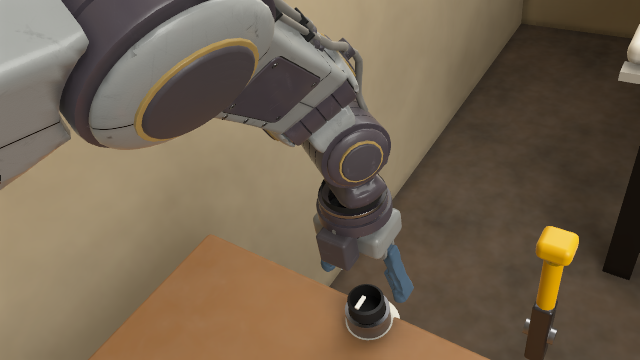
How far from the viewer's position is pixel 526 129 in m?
2.023

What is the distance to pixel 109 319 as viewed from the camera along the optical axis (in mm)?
952

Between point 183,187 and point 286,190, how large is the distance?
33.9 centimetres

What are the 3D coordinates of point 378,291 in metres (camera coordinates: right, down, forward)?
(0.067, 0.127, 0.623)

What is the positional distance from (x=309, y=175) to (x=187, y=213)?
16.06 inches

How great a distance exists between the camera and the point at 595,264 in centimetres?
155.5

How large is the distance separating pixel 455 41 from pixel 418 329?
1.522m

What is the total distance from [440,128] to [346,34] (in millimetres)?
847

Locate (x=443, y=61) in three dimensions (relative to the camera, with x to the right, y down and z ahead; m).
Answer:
(0.429, -0.412, 1.903)

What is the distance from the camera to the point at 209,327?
67.2 cm

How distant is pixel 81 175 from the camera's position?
32.47 inches

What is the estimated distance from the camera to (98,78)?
0.170 metres

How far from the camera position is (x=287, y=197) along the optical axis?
1.317 meters

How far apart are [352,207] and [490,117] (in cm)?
177.8

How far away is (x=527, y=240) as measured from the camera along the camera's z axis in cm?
165.4

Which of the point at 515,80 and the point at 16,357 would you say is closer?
the point at 16,357

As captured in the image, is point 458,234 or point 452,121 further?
point 452,121

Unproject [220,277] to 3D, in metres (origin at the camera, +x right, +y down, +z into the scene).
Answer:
(-0.132, 0.129, 0.727)

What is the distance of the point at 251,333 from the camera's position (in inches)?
25.81

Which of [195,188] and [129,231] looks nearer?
[129,231]

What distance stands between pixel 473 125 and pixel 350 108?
5.746ft

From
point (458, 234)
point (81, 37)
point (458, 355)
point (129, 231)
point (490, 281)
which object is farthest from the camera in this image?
point (458, 234)

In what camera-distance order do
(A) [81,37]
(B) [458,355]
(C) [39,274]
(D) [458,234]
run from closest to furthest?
(A) [81,37] < (B) [458,355] < (C) [39,274] < (D) [458,234]
